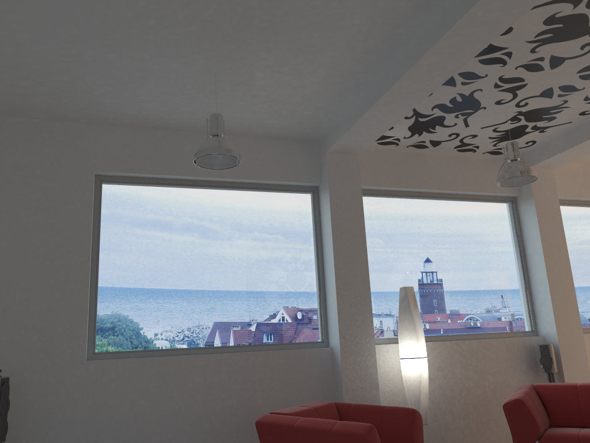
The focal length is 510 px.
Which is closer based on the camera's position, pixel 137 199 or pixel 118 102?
pixel 118 102

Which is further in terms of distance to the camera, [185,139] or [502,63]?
[185,139]

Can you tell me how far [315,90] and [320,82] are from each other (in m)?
0.15

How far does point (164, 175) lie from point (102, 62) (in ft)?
4.67

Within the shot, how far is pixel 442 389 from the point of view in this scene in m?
5.64

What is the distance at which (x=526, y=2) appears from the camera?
330 centimetres

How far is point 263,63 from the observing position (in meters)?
4.22

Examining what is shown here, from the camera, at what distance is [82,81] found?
4.34 metres

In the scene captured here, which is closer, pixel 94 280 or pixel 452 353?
pixel 94 280

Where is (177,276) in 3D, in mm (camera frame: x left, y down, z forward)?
(1191, 556, 5163)

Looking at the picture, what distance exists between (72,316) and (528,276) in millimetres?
5346

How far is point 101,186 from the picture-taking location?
5.13 m

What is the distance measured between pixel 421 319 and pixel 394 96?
272cm

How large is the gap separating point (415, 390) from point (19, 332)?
374cm

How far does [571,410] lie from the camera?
15.8 feet

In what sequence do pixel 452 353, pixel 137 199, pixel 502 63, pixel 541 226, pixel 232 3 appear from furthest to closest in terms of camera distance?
1. pixel 541 226
2. pixel 452 353
3. pixel 137 199
4. pixel 502 63
5. pixel 232 3

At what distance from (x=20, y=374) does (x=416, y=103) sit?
422 centimetres

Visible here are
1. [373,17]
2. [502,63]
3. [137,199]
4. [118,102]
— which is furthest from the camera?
[137,199]

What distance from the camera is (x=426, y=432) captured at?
5457mm

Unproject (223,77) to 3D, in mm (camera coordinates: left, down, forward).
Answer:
(617, -1237, 4397)

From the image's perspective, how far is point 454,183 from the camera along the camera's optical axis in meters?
6.38

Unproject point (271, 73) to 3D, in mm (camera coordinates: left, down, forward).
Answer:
(200, -1266, 4375)

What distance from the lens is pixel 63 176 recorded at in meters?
4.93
